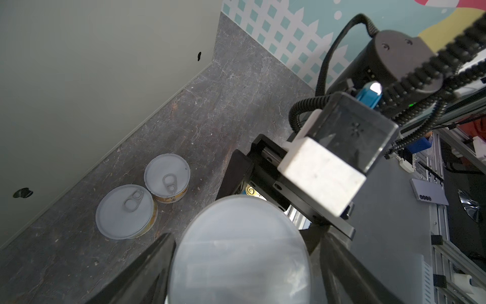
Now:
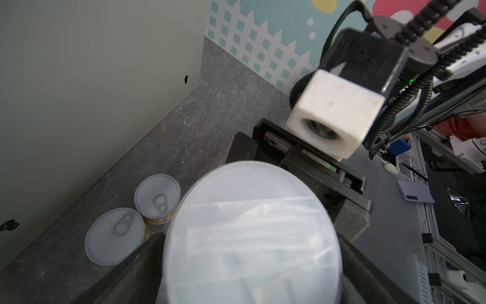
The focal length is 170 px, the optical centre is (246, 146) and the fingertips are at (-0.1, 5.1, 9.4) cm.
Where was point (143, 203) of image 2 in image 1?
[153, 181]
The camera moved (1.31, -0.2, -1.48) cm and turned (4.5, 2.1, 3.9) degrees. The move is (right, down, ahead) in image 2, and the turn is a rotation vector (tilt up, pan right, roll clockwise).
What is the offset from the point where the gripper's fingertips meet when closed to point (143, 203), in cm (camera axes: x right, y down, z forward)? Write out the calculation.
Same point in image 1: (153, 181)
Lens distortion: small
With the camera's turn undone = (153, 181) rotated by (-4.5, -2.1, -3.9) degrees = (146, 203)
Disparity in x = 146 - 143 = 3 px, too small to triangulate
Depth by eye ~ 29.2 cm
Right of the camera ~ -17.6 cm
Down from the camera ~ 9.1 cm
Offset = (right, down, depth) - fingertips = (-17.6, 9.1, 29.2) - (-0.1, 5.1, 9.4) = (-17.5, 4.0, 19.8) cm
Between the fingers? no
